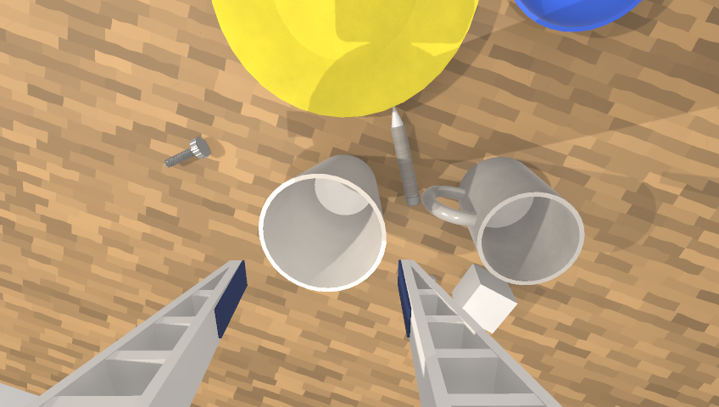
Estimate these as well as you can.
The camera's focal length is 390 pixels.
Prompt: The block at <484, 298> is how far from the spot at pixel <108, 203>?
Options: 12.4 cm | 37.9 cm | 66.1 cm | 21.7 cm
Response: 37.9 cm

Prompt: What is the distance between the camera and the bolt at <196, 149>?
Options: 15.6 cm | 75.0 cm | 34.3 cm | 164.2 cm
Response: 34.3 cm

Prompt: Where along the depth axis is the cup at <326, 225>, counting from the camera?
Options: 95.0 cm | 48.1 cm | 67.6 cm | 34.3 cm
Response: 34.3 cm

Prompt: Report the depth value at the marker at <404, 159>.
Options: 33.3 cm | 7.4 cm | 15.7 cm | 3.5 cm
Response: 33.3 cm

Prompt: Give the depth of the mug at <518, 227> relative to the camera.
Options: 50.1 cm | 73.8 cm | 34.0 cm | 108.8 cm
Response: 34.0 cm

